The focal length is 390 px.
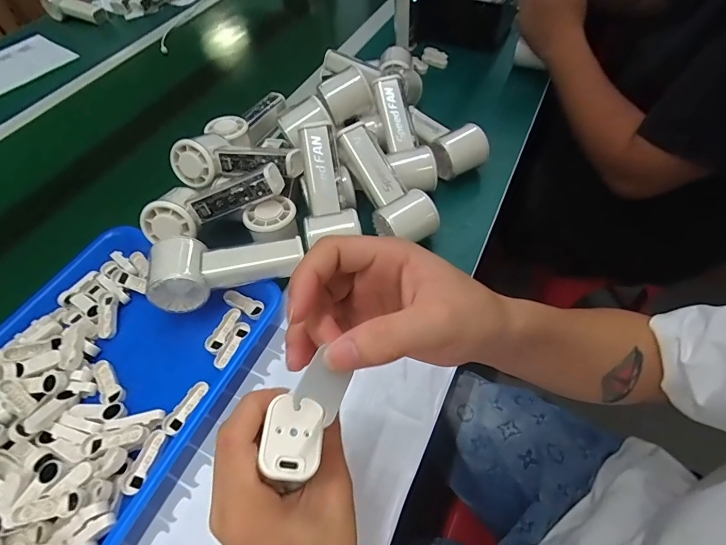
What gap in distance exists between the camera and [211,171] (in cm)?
46.9

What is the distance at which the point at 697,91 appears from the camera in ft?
1.450

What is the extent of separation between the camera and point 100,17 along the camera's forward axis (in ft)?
2.978

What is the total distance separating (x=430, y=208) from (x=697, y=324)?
0.246 metres

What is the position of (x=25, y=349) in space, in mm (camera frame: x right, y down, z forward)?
(-329, 75, 379)

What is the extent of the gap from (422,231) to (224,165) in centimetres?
25.2

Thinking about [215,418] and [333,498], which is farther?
[215,418]

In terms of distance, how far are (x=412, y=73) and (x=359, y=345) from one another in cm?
51.7

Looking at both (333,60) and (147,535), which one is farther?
(333,60)

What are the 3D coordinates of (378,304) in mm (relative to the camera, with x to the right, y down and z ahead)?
(9, 19, 226)

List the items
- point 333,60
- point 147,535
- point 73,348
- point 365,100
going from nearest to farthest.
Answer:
1. point 147,535
2. point 73,348
3. point 365,100
4. point 333,60

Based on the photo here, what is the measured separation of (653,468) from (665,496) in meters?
0.042

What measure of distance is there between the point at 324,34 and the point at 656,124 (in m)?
1.235

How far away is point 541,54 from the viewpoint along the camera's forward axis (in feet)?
2.009

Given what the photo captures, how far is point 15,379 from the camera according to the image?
1.181 feet

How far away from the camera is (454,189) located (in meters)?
0.506

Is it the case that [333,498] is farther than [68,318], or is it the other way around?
[68,318]

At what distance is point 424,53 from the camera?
0.709 meters

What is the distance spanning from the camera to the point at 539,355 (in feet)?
0.812

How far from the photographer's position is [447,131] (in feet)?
1.695

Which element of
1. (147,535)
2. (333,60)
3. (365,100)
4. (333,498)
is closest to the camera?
(333,498)

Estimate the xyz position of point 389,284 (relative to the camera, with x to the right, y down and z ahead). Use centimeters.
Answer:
(1.4, 0.6, 21.1)

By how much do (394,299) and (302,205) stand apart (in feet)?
0.889
